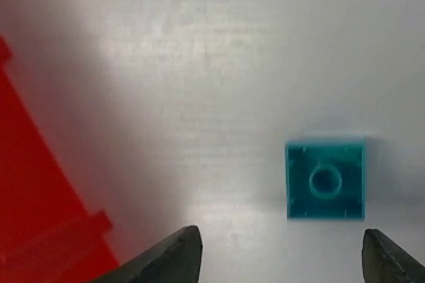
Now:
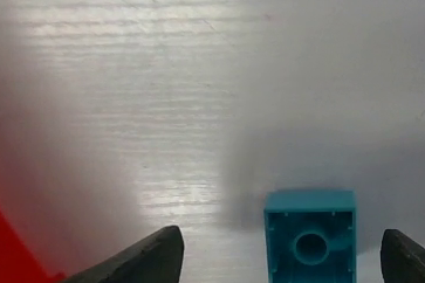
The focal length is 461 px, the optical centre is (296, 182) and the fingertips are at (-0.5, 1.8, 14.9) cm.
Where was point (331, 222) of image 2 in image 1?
[344, 159]
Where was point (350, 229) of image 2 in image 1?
[359, 166]
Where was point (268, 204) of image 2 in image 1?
[289, 142]
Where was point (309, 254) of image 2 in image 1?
[323, 188]
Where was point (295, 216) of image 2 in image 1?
[312, 153]
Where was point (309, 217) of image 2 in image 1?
[324, 155]
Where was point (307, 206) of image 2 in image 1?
[322, 144]
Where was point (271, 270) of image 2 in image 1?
[289, 201]
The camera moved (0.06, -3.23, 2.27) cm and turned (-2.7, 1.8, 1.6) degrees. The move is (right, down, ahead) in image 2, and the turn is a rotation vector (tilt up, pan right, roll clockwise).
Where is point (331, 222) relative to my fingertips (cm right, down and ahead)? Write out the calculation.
Match in image 1: (344, 159)
Lens distortion: small
With the camera's turn undone = (344, 159) rotated by (2.7, -1.8, -1.6) degrees = (329, 136)
Shift in y = 136 - 222 = -86 px
Pixels from centre = 136 - 182 = -46 px
Depth = (focal length · move down - pixels from centre · move ahead) / shift = (461 · (-3.23) - (-46) · 2.27) / (-86) = (-1489.03 - (-104.42)) / (-86) = -1384.61 / (-86) = 16.1 cm
Right of the camera = (x - centre x) · depth / focal length = (331 - 296) · 16.1 / 461 = 1.2 cm
Down from the camera = (y - centre y) · depth / focal length = (222 - 182) · 16.1 / 461 = 1.4 cm
Offset = (right, down, depth) - fingertips = (1.2, 1.4, 16.1) - (-0.5, 1.8, 14.9) = (1.7, -0.4, 1.2) cm
Between the fingers? maybe
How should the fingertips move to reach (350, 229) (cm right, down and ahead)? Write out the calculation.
Match in image 1: (359, 166)
Lens distortion: small
With the camera's turn undone = (359, 166) rotated by (2.7, -1.8, -1.6) degrees = (344, 143)
Shift in y = 143 - 229 = -86 px
Pixels from centre = 143 - 182 = -39 px
Depth = (focal length · move down - pixels from centre · move ahead) / shift = (461 · (-3.23) - (-39) · 2.27) / (-86) = (-1489.03 - (-88.53)) / (-86) = -1400.5 / (-86) = 16.3 cm
Right of the camera = (x - centre x) · depth / focal length = (350 - 296) · 16.3 / 461 = 1.9 cm
Down from the camera = (y - centre y) · depth / focal length = (229 - 182) · 16.3 / 461 = 1.7 cm
Offset = (right, down, depth) - fingertips = (1.9, 1.7, 16.3) - (-0.5, 1.8, 14.9) = (2.4, -0.1, 1.4) cm
Between the fingers? maybe
